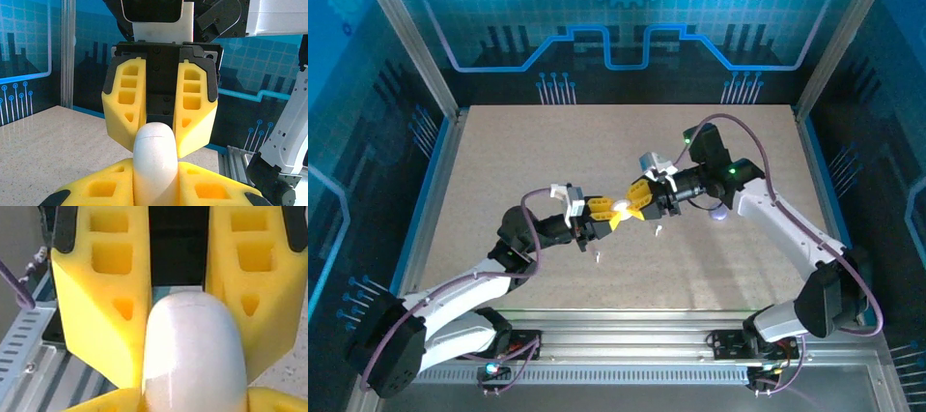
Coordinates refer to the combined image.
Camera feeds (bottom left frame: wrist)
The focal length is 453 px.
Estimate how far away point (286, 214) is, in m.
0.126
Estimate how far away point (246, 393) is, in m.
0.086
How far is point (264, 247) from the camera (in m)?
0.121
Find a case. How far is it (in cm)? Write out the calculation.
Position in the image: (195, 366)
Edge pixels: (144, 403), (247, 403)
Apparent size = 247 - 144 = 103 px
Actual size ≈ 1.9 cm
Distance from the camera = focal length × actual size / apparent size = 453 × 1.9 / 103 = 8.4 cm
